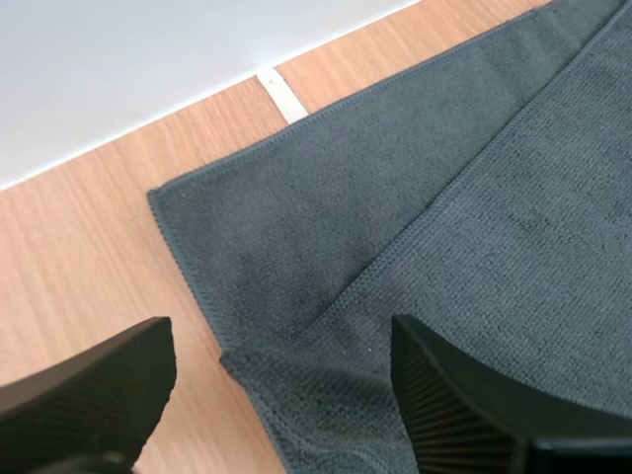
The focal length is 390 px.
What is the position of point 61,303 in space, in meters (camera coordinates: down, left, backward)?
(0.029, 0.105, -0.154)

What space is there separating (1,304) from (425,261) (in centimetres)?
17.5

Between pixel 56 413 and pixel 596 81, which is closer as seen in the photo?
pixel 56 413

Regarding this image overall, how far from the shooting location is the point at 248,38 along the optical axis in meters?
0.165

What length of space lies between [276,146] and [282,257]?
0.051 meters

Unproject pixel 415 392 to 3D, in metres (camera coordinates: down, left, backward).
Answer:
(0.038, -0.022, -0.092)

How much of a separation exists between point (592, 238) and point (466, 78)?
0.326ft

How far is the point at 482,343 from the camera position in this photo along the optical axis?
16.3 centimetres

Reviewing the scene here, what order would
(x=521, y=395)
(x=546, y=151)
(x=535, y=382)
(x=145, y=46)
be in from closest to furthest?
1. (x=521, y=395)
2. (x=145, y=46)
3. (x=535, y=382)
4. (x=546, y=151)

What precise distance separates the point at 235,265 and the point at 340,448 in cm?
8.3

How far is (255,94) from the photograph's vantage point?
0.186 metres

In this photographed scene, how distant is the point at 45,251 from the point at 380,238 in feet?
0.463

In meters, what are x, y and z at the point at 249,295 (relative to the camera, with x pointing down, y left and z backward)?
(0.026, 0.030, -0.159)

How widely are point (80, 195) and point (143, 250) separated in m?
0.038

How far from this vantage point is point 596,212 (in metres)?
0.184

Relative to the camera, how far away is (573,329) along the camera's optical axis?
16.8 cm

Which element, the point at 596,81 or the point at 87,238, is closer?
the point at 87,238

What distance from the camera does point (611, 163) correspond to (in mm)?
192

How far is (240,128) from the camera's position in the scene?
0.180 meters

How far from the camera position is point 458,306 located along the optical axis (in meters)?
0.166

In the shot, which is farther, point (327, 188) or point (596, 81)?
point (596, 81)

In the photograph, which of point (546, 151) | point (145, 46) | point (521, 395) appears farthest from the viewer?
point (546, 151)

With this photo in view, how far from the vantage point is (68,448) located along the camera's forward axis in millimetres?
68
